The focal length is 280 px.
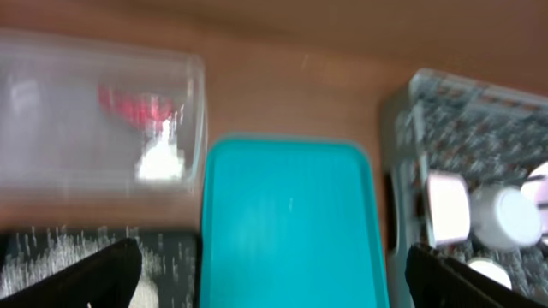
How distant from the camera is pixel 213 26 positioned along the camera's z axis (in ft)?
1.842

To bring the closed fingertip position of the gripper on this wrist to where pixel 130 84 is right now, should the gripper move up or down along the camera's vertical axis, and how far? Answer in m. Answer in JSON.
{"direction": "up", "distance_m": 0.148}

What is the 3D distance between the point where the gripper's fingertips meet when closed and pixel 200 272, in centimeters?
36.0

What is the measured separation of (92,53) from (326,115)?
16.02 inches

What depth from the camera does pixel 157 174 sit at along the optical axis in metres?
0.442

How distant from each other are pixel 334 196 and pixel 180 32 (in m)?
0.437

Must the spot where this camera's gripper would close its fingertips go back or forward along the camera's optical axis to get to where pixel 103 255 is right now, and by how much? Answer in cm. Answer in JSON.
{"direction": "back", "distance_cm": 1.9}

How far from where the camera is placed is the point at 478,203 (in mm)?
489

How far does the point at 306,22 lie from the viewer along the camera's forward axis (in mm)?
547

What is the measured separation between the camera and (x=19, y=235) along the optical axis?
380 millimetres

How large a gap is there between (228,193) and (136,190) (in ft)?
0.468

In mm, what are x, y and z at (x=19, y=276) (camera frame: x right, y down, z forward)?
(-339, 162, 366)

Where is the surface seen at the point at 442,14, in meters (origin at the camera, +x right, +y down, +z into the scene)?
(0.317, -0.265, 0.521)

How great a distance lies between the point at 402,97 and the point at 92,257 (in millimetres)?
550

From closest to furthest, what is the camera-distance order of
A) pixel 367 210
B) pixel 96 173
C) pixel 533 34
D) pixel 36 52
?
pixel 36 52, pixel 96 173, pixel 367 210, pixel 533 34

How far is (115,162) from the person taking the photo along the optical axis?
440 mm

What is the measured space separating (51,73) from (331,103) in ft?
1.576

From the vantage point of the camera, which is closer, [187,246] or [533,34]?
[187,246]

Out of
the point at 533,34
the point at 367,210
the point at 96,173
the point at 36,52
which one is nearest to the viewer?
the point at 36,52

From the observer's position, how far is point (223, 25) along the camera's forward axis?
0.558 meters

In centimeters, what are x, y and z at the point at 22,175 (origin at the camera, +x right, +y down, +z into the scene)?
(-37.1, 3.1, 40.6)

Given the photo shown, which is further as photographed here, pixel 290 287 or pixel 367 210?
pixel 367 210

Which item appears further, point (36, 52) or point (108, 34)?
point (108, 34)

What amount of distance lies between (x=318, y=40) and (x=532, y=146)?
506mm

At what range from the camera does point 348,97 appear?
23.32 inches

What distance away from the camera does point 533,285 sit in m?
0.500

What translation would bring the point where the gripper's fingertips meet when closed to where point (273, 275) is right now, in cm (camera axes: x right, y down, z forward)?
(-0.1, 15.8, 34.5)
